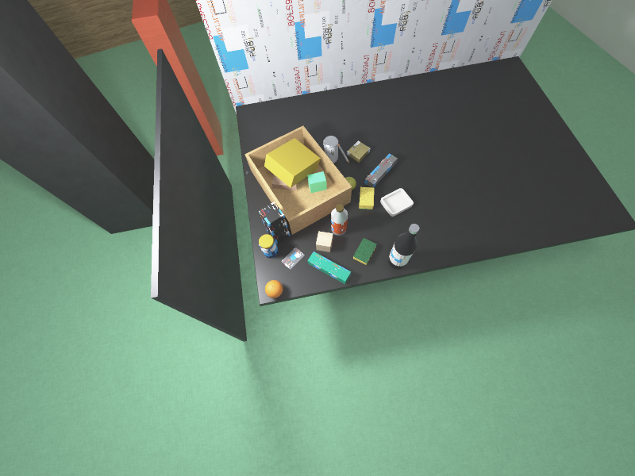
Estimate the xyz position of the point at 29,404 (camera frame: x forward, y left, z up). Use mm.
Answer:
(1774, 1608, -934)

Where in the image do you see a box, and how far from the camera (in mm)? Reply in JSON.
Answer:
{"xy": [380, 170], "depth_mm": 1437}

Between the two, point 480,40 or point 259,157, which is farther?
point 480,40

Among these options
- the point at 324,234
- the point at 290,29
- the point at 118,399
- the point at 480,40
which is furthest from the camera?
the point at 118,399

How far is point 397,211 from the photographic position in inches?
53.78

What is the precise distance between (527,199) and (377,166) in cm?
66.5

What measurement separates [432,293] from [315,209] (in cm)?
106.0

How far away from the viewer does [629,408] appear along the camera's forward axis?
5.395 feet

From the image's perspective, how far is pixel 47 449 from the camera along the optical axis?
1.68 m

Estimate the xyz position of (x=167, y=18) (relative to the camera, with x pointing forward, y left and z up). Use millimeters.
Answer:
(1672, 792, 1156)

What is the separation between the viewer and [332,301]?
1942 mm

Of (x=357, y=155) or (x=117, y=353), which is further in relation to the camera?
(x=117, y=353)

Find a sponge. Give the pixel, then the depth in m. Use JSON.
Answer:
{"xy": [364, 251], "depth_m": 1.291}

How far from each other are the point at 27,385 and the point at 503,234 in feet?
8.63

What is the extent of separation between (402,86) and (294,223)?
3.340 feet

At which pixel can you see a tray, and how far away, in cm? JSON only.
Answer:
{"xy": [396, 202], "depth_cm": 140.4}

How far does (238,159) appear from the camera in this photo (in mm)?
2429

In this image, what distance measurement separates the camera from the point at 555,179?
142.1 cm

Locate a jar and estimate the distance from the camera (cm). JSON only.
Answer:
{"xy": [268, 246], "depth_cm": 122.2}

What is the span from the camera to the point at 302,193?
144.5 cm

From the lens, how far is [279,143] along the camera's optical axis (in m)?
1.45
